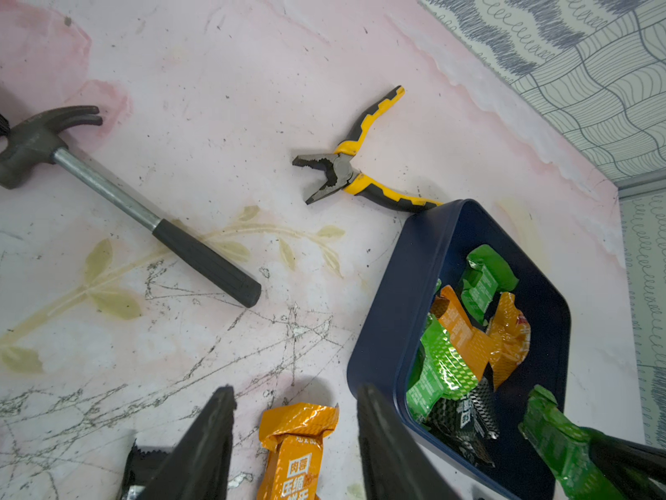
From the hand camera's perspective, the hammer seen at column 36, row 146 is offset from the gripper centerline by 6 cm up.
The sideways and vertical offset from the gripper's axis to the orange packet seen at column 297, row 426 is 0 cm right and 10 cm down.
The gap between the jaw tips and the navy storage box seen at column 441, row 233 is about 19 cm.
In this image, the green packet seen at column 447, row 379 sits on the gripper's right.
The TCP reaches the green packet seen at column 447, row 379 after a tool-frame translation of 12 cm right, 9 cm down and 8 cm forward.
